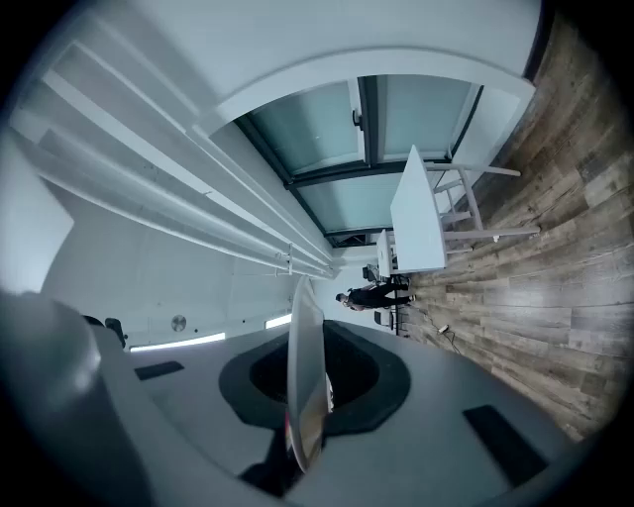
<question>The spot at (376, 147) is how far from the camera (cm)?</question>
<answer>103 cm</answer>
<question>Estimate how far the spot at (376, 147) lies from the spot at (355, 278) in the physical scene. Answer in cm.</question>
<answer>373 cm</answer>
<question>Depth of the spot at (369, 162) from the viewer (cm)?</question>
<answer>118 cm</answer>
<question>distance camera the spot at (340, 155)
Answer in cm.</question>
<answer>119 cm</answer>
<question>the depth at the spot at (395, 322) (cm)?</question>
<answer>332 cm</answer>
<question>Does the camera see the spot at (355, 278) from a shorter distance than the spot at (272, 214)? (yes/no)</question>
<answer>no</answer>
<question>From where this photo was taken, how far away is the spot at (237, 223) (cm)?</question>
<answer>112 cm</answer>
